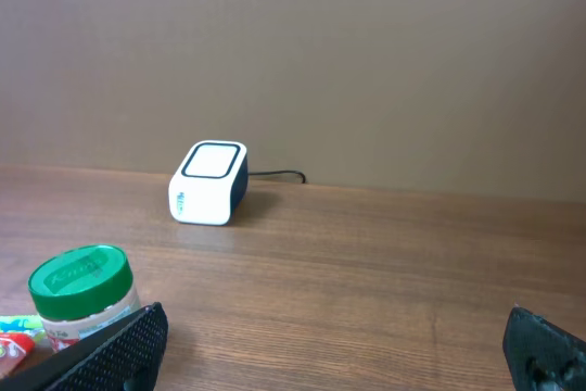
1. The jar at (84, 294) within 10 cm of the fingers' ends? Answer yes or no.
No.
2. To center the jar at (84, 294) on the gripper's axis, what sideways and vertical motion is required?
Left 18.1 cm, down 9.9 cm.
